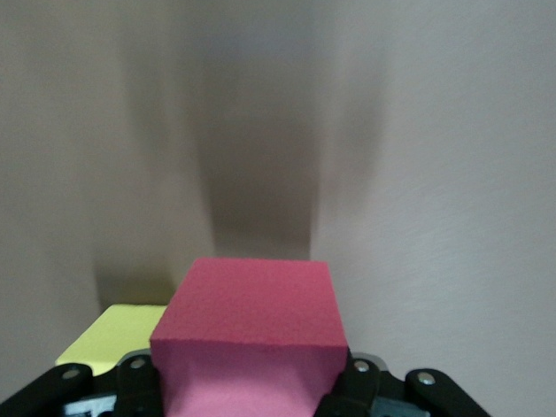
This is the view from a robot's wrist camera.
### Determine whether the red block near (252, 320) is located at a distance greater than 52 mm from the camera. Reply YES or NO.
YES

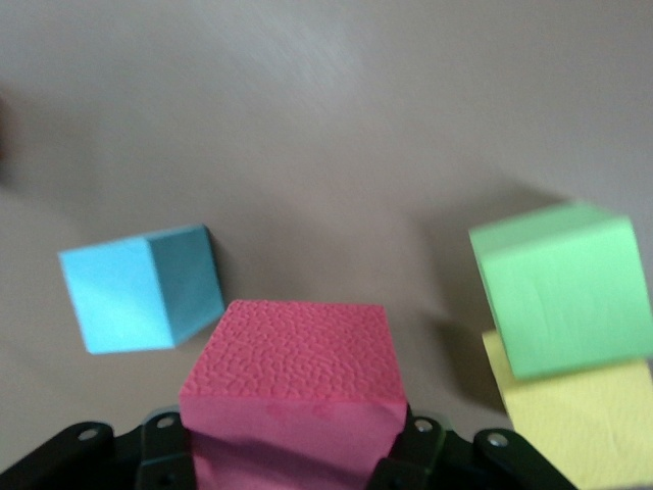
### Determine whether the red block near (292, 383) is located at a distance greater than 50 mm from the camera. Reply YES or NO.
YES

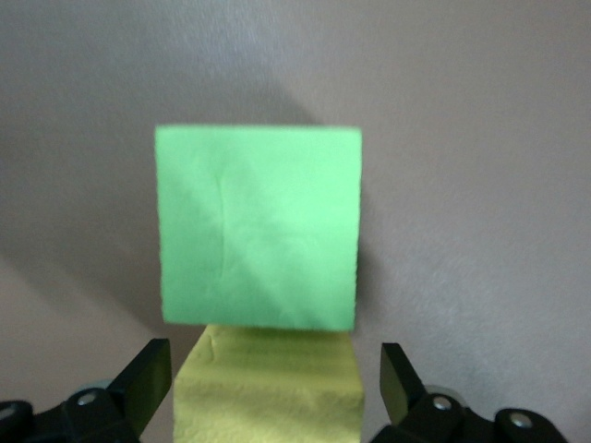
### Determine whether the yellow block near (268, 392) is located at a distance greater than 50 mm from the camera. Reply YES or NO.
YES

